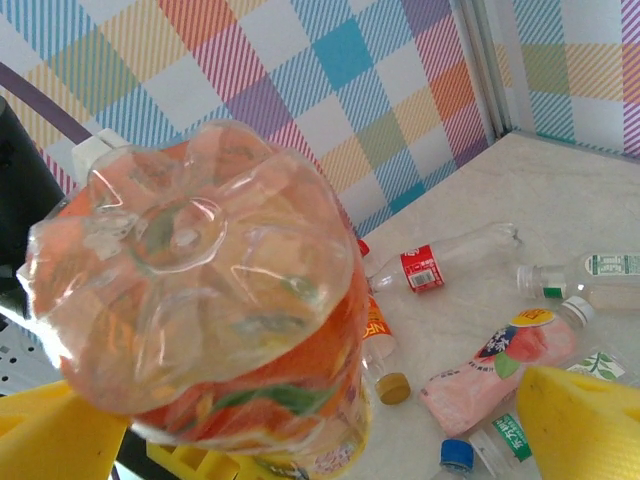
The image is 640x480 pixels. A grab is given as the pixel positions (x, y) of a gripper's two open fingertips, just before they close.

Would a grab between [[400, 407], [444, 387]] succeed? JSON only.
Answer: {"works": false, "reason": "slips"}

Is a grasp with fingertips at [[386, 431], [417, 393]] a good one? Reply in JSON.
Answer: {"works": false, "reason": "slips"}

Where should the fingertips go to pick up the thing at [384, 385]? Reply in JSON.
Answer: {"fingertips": [[381, 412], [411, 376]]}

